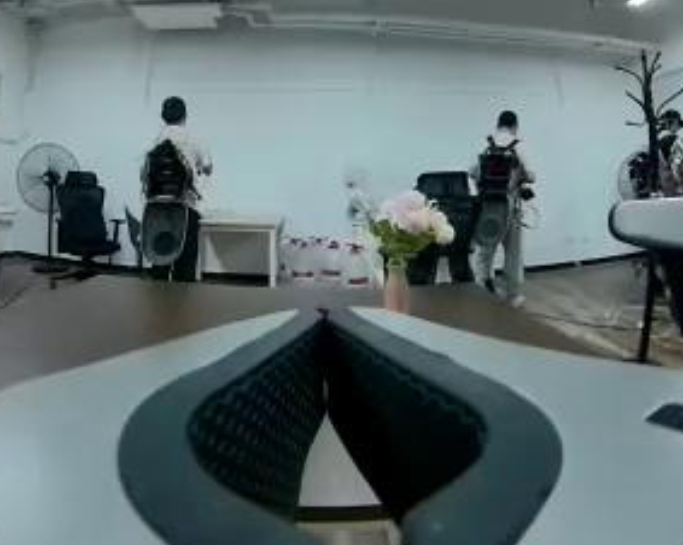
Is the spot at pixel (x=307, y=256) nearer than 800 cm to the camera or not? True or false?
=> True
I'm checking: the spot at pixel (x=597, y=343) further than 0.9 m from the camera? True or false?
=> True
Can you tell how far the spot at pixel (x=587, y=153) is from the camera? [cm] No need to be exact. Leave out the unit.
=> 383
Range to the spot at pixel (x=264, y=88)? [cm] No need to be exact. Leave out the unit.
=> 335
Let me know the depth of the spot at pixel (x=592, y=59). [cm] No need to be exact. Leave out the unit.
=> 361
